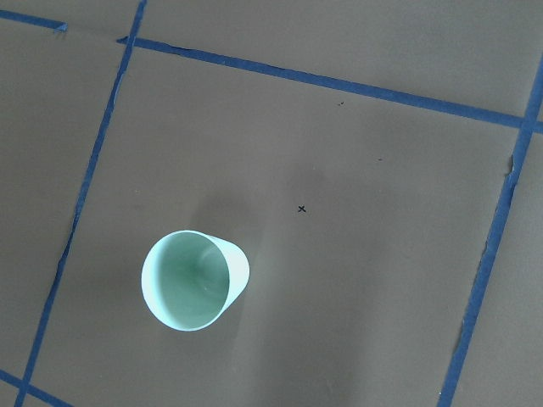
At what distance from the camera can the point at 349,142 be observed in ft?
1.196

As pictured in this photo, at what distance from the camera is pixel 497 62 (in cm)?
34.0

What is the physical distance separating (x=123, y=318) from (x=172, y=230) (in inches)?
4.14

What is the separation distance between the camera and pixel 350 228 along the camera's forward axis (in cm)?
35.8

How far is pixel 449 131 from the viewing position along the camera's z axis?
0.345 m

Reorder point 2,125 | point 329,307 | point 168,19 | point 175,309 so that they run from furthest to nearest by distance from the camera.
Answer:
1. point 2,125
2. point 168,19
3. point 329,307
4. point 175,309

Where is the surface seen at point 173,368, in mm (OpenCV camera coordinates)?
(-98, 164, 387)

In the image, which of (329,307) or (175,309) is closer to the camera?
(175,309)

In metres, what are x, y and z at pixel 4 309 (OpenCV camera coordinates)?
(-0.301, 0.120, 0.439)

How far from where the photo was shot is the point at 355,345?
349 mm

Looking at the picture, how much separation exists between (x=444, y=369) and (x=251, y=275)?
18.6cm

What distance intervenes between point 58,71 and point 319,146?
0.314m

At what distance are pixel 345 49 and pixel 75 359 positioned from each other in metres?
0.419

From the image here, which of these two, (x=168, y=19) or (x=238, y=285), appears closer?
(x=238, y=285)

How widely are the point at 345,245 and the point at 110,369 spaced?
10.71 inches

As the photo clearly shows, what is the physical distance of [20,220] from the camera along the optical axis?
443mm

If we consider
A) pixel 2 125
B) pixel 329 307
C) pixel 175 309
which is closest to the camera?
pixel 175 309

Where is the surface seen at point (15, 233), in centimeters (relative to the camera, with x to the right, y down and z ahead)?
(-29.1, 3.6, 44.3)

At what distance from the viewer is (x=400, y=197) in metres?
0.350

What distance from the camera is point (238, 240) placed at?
0.382 m

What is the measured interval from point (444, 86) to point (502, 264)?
0.162m

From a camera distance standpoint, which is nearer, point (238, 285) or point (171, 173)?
point (238, 285)

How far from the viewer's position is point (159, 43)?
41.9 centimetres
